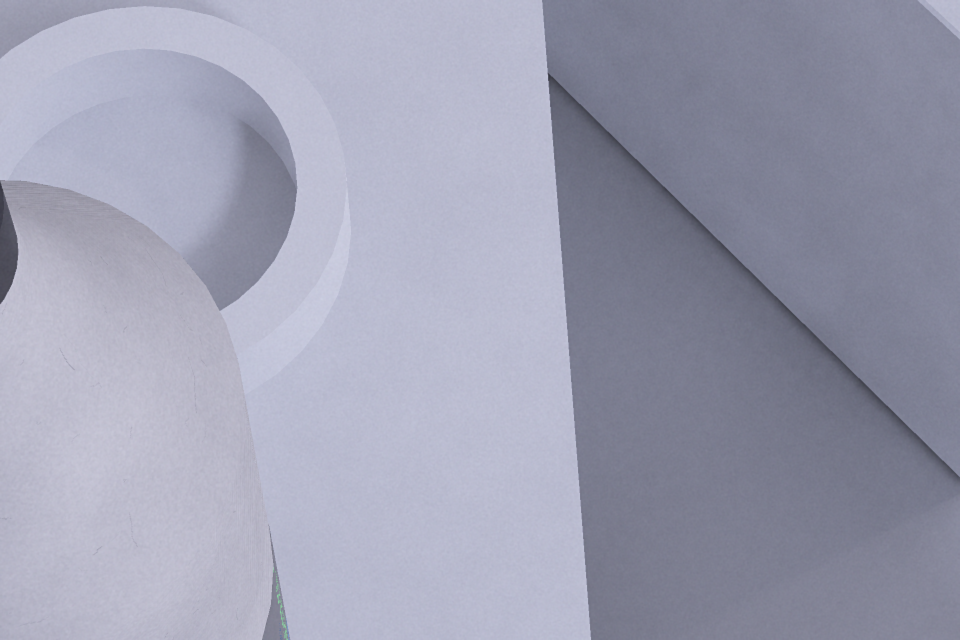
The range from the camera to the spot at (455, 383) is 0.823 metres.
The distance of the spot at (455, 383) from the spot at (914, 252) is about 0.199 metres.
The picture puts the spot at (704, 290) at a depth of 1.086 metres.
